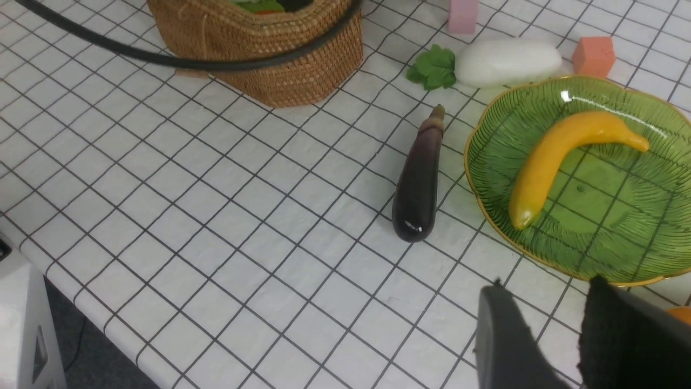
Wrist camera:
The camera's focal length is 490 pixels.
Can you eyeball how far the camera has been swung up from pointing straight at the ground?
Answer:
33°
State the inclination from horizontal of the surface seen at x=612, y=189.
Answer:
1°
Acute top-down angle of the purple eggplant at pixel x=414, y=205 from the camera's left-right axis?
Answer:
80°
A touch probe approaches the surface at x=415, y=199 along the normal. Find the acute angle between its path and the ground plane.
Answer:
87°
